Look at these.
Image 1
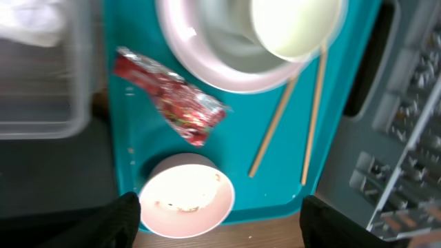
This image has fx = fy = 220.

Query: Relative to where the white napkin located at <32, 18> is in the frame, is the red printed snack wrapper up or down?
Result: down
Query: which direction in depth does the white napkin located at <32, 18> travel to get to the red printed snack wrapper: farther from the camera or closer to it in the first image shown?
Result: farther
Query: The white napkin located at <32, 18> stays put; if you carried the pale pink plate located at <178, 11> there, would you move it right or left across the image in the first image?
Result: left
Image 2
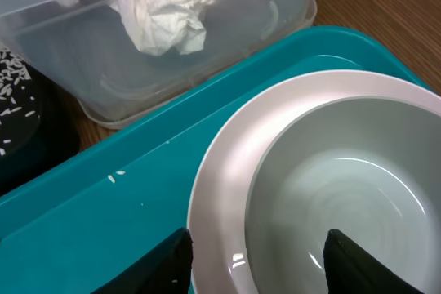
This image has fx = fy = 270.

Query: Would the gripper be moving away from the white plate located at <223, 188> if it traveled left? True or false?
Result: False.
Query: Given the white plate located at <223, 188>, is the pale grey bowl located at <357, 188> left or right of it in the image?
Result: right
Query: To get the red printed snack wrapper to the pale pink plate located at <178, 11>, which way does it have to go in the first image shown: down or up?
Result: up
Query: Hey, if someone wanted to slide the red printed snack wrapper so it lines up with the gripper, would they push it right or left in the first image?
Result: right
